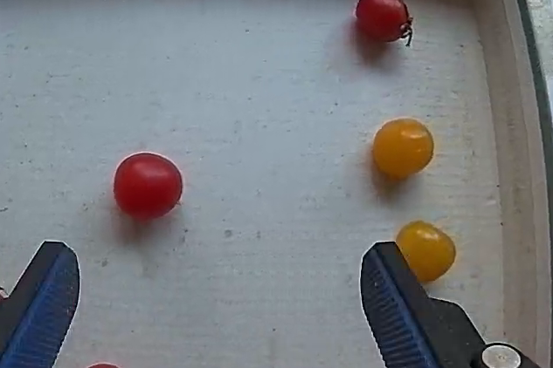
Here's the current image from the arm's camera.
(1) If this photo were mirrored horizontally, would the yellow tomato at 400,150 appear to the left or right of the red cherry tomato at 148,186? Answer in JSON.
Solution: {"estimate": "left"}
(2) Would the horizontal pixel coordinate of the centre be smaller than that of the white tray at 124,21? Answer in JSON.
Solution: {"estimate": "no"}
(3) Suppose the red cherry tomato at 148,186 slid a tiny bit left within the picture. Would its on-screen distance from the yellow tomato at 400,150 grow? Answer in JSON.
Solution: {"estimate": "yes"}
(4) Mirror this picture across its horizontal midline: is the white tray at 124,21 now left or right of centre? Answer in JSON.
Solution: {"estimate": "left"}
